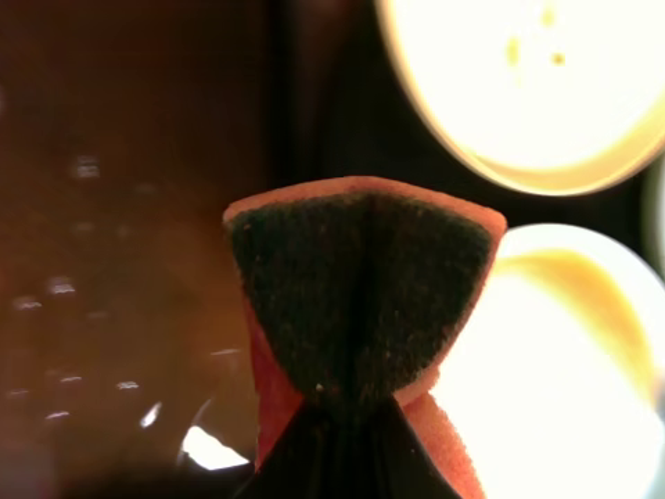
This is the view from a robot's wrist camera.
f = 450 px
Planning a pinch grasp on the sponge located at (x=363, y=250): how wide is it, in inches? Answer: 1.7 in
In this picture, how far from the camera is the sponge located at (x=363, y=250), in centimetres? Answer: 8.5 cm
